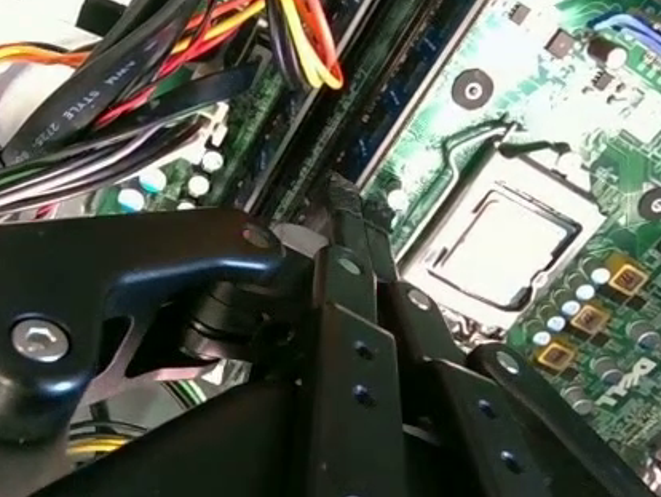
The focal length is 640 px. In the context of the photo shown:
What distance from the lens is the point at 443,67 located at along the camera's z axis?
17.2 cm

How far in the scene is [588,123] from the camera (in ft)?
0.63

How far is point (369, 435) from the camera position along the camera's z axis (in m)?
0.08

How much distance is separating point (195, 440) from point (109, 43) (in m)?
0.07

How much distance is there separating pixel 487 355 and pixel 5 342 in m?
0.09

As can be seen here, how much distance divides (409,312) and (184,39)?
69mm

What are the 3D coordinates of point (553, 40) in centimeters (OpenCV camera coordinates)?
(6.1, -5.7, 17.7)

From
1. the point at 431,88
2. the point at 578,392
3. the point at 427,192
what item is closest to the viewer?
the point at 431,88

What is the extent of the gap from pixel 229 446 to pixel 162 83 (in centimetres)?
8.9

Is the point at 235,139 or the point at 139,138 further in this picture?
the point at 235,139

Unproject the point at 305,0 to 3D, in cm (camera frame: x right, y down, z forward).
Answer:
(-0.4, -4.2, 10.9)

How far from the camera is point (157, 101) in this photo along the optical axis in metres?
0.13

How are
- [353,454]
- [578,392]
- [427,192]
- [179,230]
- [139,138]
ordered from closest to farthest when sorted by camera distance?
1. [353,454]
2. [179,230]
3. [139,138]
4. [427,192]
5. [578,392]

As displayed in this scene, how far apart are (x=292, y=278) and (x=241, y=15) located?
0.178ft

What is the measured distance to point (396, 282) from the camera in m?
0.13

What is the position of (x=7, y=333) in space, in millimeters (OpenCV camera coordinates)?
(-35, 9, 67)

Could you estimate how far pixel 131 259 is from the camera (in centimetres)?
9.0

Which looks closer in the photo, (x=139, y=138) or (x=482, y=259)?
(x=139, y=138)

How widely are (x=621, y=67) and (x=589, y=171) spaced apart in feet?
0.10

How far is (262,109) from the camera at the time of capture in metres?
0.17

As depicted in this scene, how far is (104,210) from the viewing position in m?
0.19

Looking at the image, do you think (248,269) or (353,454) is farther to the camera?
(248,269)

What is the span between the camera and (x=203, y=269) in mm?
101
